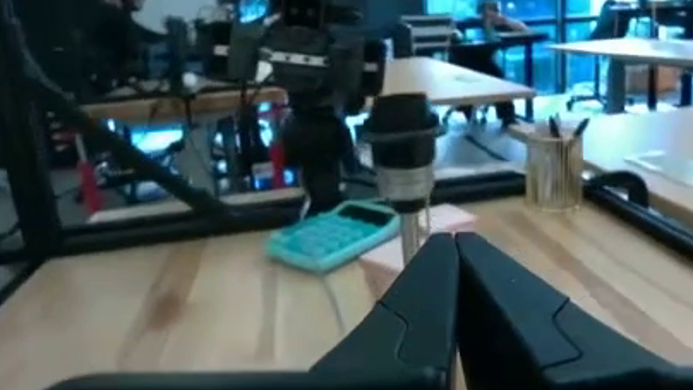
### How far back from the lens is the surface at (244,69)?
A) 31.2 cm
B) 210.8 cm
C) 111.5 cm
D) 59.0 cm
D

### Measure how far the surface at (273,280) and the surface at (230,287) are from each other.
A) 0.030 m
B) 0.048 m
B

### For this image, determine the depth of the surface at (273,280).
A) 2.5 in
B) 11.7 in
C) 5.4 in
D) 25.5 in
D

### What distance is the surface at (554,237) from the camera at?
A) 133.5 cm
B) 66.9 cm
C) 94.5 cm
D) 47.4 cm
B

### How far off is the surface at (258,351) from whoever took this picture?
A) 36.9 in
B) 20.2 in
B

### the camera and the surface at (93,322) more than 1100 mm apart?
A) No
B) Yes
A

